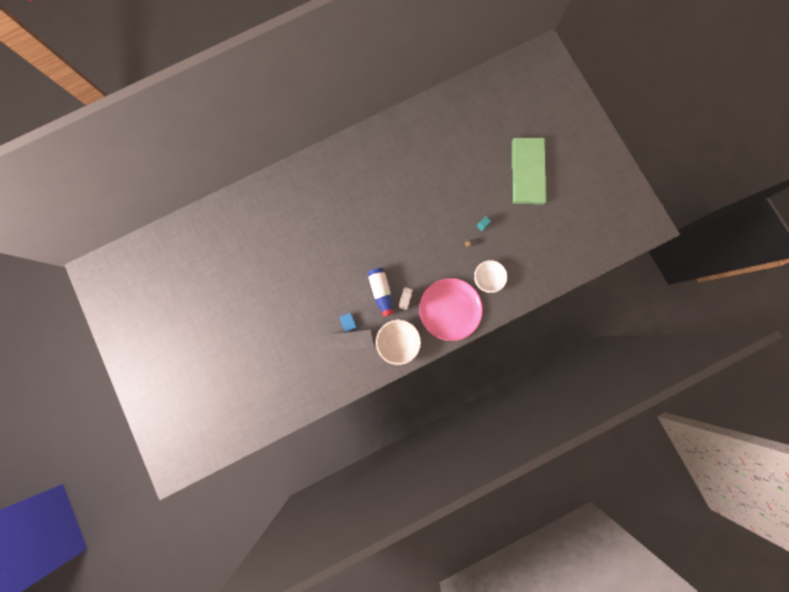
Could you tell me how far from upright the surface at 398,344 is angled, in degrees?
89 deg
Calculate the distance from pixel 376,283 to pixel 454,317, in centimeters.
24.3 cm
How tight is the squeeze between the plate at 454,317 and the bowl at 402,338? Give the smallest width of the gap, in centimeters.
3.4 cm
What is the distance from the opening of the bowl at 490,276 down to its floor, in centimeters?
2.6 cm
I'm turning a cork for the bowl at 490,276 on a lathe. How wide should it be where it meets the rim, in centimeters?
8.5 cm
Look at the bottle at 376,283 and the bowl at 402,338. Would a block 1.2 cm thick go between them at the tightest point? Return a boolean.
true
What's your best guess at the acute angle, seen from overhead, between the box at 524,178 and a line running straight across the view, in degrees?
89 deg
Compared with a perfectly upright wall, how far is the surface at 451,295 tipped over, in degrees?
90 deg
